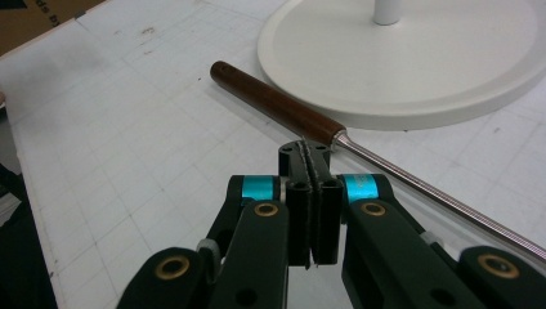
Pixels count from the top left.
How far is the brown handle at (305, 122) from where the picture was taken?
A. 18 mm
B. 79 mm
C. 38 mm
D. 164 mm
D. 164 mm
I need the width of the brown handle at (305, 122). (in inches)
0.7 in
